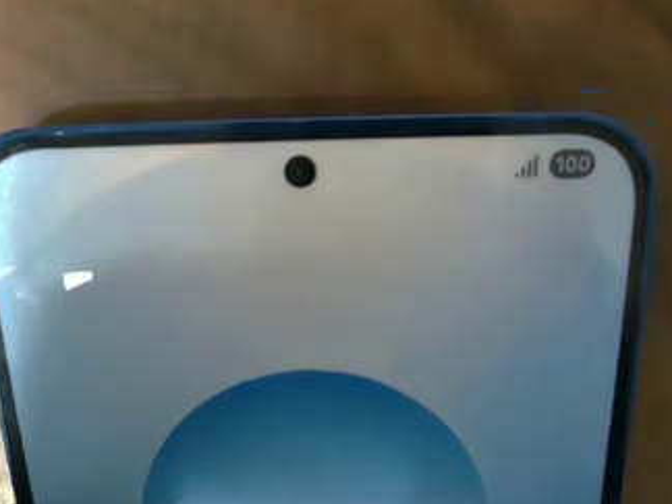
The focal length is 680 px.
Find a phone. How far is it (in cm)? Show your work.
Position in the image: (312, 305)
Endpoints: (1, 412), (630, 409)
Apparent size = √((630 - 1)² + (412 - 409)²) = 629 px
True size ≈ 8.0 cm
Distance = focal length · true size / apparent size = 680 · 8.0 / 629 = 8.6 cm
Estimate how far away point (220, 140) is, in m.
0.076
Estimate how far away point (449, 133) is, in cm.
7.4
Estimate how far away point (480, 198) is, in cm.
7.5
